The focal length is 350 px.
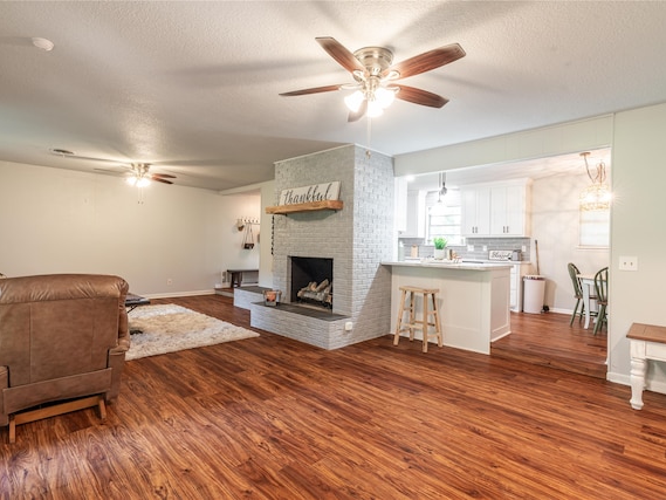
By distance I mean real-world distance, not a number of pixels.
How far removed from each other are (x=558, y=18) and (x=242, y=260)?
801 centimetres

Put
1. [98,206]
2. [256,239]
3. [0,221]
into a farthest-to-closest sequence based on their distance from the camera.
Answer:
[256,239], [98,206], [0,221]

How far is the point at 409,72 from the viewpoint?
215cm

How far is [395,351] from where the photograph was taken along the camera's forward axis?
14.0ft

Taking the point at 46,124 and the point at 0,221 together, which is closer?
the point at 46,124

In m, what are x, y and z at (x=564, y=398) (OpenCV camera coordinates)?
(1.93, 1.25, 3.04)

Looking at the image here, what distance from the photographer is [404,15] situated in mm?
1992

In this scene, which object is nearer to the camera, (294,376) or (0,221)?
(294,376)

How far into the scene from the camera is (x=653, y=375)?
3.26 metres

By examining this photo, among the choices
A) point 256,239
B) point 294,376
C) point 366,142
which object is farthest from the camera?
point 256,239

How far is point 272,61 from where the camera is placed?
247 cm

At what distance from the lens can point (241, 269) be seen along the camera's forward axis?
8.82m

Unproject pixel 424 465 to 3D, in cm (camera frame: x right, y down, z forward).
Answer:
(52, 124, 205)

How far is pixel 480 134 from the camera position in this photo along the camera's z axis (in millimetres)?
4115

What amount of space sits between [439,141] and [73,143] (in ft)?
15.9

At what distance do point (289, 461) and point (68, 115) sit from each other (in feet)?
13.0

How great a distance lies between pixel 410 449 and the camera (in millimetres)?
2204

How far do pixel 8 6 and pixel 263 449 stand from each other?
2.96 m

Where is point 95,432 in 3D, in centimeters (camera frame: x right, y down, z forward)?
(-158, 122, 225)

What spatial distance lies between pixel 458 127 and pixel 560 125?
1013 mm

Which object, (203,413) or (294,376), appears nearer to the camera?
(203,413)

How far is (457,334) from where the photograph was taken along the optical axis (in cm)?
451

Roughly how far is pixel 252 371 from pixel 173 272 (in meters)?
5.22
